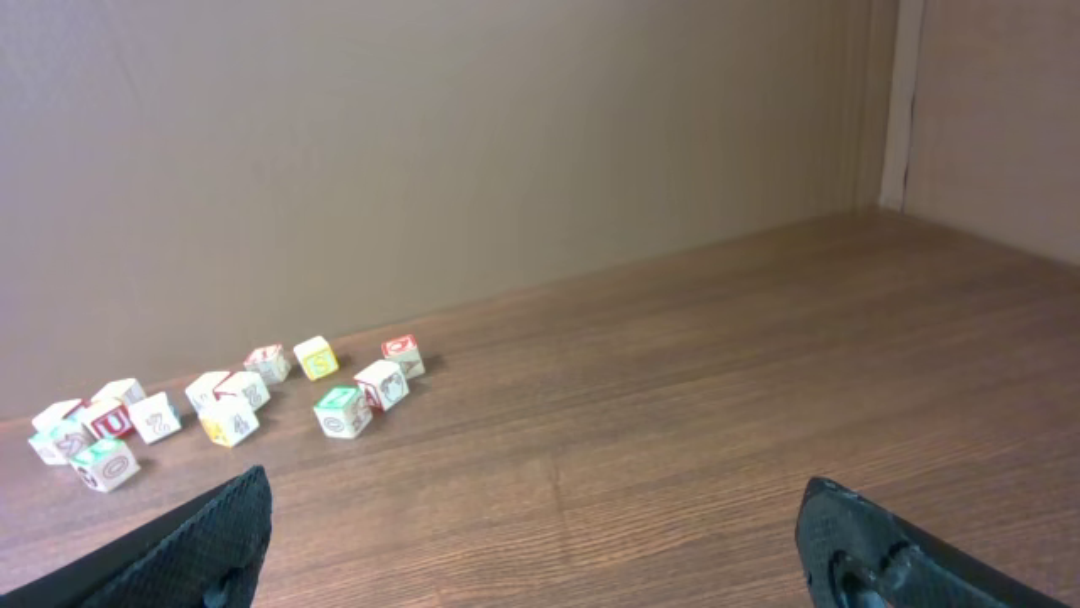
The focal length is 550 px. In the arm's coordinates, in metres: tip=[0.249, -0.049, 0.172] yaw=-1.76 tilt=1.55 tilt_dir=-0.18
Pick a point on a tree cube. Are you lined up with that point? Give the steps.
Tree cube: at (399, 348)
Spot straight below the gripper: below the image
Offset right in the image ≈ -0.156 m
Offset up in the image ≈ 0.357 m
Image right, in the arm's axes = (cos(yaw), sin(yaw)) = (cos(-1.76), sin(-1.76)) = (-0.188, -0.982)
Image up, in the arm's axes = (-sin(yaw), cos(yaw)) = (0.982, -0.188)
Move = offset right × image right + offset up × image up = -0.156 × (-0.188, -0.982) + 0.357 × (0.982, -0.188) = (0.380, 0.086) m
Target = tip + move = (0.249, -0.049) + (0.380, 0.086) = (0.629, 0.037) m
Length of the move = √(0.380² + 0.086²) = 0.390 m
Lined up (within 0.02 m)? 0.390 ≥ 0.02, so no
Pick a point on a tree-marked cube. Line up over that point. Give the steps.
Tree-marked cube: at (343, 414)
Spot straight below the gripper: below the image
Offset right in the image ≈ -0.184 m
Offset up in the image ≈ 0.277 m
Image right, in the arm's axes = (cos(yaw), sin(yaw)) = (cos(-1.76), sin(-1.76)) = (-0.188, -0.982)
Image up, in the arm's axes = (-sin(yaw), cos(yaw)) = (0.982, -0.188)
Move = offset right × image right + offset up × image up = -0.184 × (-0.188, -0.982) + 0.277 × (0.982, -0.188) = (0.307, 0.129) m
Target = tip + move = (0.249, -0.049) + (0.307, 0.129) = (0.556, 0.080) m
Length of the move = √(0.307² + 0.129²) = 0.333 m
Lined up to begin with (within 0.02 m)? 0.333 ≥ 0.02, so no
